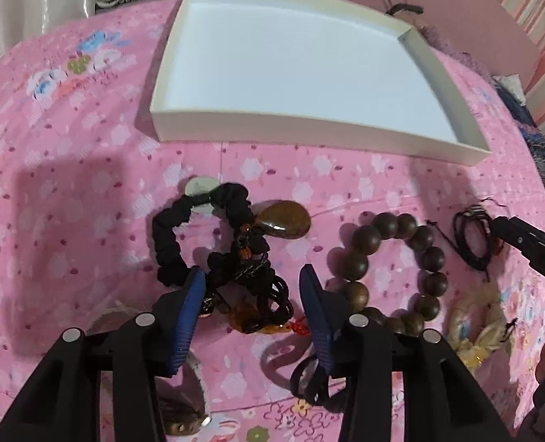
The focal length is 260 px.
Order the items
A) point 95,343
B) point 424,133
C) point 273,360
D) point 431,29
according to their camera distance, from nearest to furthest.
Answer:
point 95,343, point 273,360, point 424,133, point 431,29

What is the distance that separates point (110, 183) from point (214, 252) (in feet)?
0.285

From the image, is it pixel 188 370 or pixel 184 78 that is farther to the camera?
pixel 184 78

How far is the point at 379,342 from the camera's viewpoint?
0.067 m

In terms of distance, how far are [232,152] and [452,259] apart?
20.3 cm

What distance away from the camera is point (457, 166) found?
0.223 m

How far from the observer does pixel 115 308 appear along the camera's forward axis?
0.349 ft

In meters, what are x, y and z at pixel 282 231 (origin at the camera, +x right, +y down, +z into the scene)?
(0.006, 0.006, 0.147)

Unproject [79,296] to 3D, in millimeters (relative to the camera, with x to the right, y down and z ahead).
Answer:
(-115, 48, 118)

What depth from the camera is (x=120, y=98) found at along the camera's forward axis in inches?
6.45

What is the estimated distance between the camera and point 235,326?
13.3cm

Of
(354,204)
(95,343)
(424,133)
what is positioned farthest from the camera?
(424,133)

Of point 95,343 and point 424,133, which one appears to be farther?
point 424,133

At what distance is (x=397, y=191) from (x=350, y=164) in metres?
0.046

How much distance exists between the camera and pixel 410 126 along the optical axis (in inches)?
8.69

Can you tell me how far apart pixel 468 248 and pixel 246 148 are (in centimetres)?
21.5

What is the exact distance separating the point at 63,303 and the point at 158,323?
10.0 centimetres

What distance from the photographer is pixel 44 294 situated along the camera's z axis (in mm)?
109

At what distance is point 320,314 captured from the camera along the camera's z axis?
8.7 centimetres

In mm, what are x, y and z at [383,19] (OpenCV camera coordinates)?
(173, -291, 262)

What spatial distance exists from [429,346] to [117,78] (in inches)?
10.62

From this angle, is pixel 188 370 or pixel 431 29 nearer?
pixel 188 370

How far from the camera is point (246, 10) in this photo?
23.7cm
